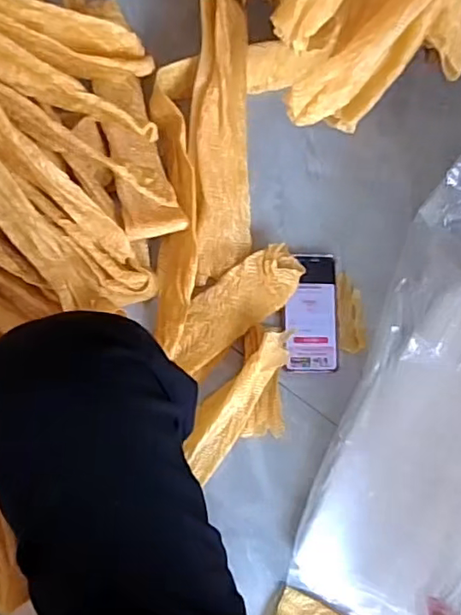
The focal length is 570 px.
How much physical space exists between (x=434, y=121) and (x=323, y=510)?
585 mm

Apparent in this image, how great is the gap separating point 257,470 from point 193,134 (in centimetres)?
43.6

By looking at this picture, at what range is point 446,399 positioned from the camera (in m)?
0.672

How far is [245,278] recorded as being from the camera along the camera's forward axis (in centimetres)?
74.7

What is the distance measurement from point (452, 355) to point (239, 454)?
290mm

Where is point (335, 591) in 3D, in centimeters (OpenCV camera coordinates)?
(14.0, 38.3, 73.1)

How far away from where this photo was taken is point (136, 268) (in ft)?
2.194

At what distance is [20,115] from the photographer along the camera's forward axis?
595 mm

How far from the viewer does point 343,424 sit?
0.727 m

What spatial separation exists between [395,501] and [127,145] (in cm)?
55.6

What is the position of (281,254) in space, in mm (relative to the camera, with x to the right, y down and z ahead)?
(66, -63, 753)

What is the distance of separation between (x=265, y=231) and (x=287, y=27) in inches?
10.60

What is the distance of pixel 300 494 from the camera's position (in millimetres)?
727

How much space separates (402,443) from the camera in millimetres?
689

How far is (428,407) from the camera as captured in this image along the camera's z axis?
2.231 feet

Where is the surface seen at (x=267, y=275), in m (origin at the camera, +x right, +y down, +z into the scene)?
(0.047, -0.035, 0.750)

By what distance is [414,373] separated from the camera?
68.8cm
